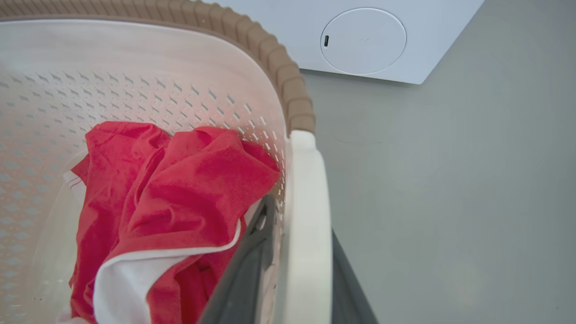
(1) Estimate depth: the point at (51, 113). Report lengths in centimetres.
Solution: 20.2
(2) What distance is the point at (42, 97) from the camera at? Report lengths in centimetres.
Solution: 19.0
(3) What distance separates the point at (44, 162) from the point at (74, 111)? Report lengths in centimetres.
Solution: 6.4
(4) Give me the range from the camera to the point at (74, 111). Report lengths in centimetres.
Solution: 20.1
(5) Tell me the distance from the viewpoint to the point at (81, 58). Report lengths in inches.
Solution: 6.3
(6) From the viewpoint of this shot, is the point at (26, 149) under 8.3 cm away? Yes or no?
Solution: No
